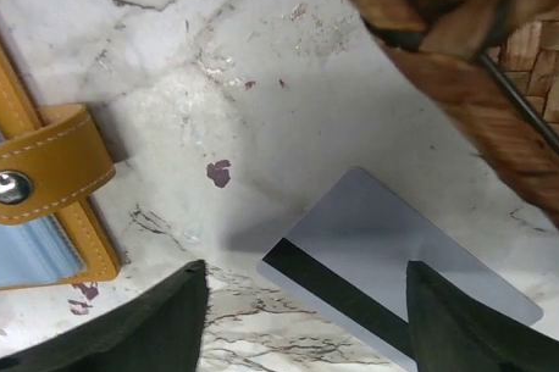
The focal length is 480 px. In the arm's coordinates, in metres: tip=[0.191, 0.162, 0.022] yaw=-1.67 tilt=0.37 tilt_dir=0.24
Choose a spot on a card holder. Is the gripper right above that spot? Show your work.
Card holder: pixel (50, 146)
Spot straight below the gripper: (311, 252)
Gap right in the picture ≈ -0.064 m
Gap up in the picture ≈ 0.045 m
Picture right, in the arm's axes = (cos(yaw), sin(yaw)) = (cos(-1.67), sin(-1.67)) = (-0.099, -0.995)
Picture up, in the arm's axes = (-sin(yaw), cos(yaw)) = (0.995, -0.099)
Move = gap right * picture right + gap up * picture up = -0.064 * (-0.099, -0.995) + 0.045 * (0.995, -0.099) = (0.051, 0.059) m
Goal = tip + move = (0.191, 0.162) + (0.051, 0.059) = (0.242, 0.221) m
Distance to move = sqrt(0.051^2 + 0.059^2) = 0.078 m
Lined up (within 0.02 m)? 0.078 >= 0.02, so no
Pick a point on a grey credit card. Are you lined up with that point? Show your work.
Grey credit card: pixel (341, 262)
Spot straight below the gripper: (311, 252)
Gap right in the picture ≈ 0.009 m
Gap up in the picture ≈ -0.004 m
Picture right, in the arm's axes = (cos(yaw), sin(yaw)) = (cos(-1.67), sin(-1.67)) = (-0.099, -0.995)
Picture up, in the arm's axes = (-sin(yaw), cos(yaw)) = (0.995, -0.099)
Move = gap right * picture right + gap up * picture up = 0.009 * (-0.099, -0.995) + (-0.004) * (0.995, -0.099) = (-0.005, -0.009) m
Goal = tip + move = (0.191, 0.162) + (-0.005, -0.009) = (0.186, 0.153) m
Distance to move = sqrt((-0.005)^2 + (-0.009)^2) = 0.010 m
Lined up (within 0.02 m)? 0.010 < 0.02, so yes
